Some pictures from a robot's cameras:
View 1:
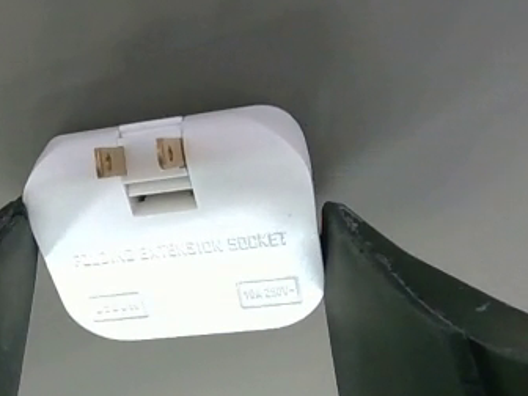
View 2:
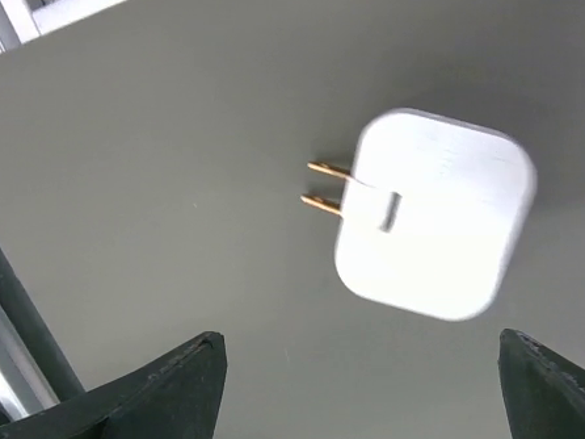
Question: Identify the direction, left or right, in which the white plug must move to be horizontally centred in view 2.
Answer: Left

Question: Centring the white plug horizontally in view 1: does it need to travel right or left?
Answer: Right

